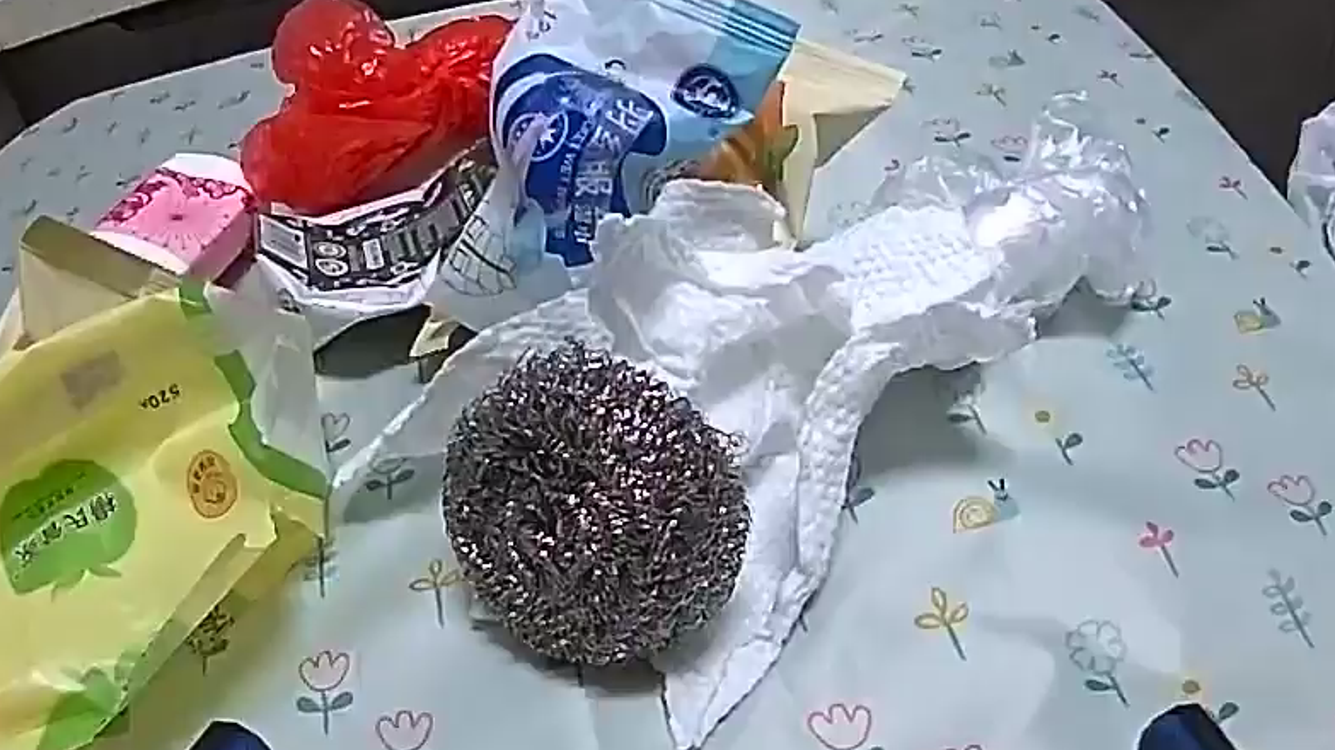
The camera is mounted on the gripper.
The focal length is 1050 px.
The estimated width of the round steel-wool scouring ball at (594, 505) is 76 mm.
The direct distance between the blue-and-white snack bag at (599, 123) and the yellow-green plastic wrapper at (45, 536) works out to 199 mm.
Measured point to point, the round steel-wool scouring ball at (594, 505) and the red plastic bag at (353, 101) are 229 mm apart.
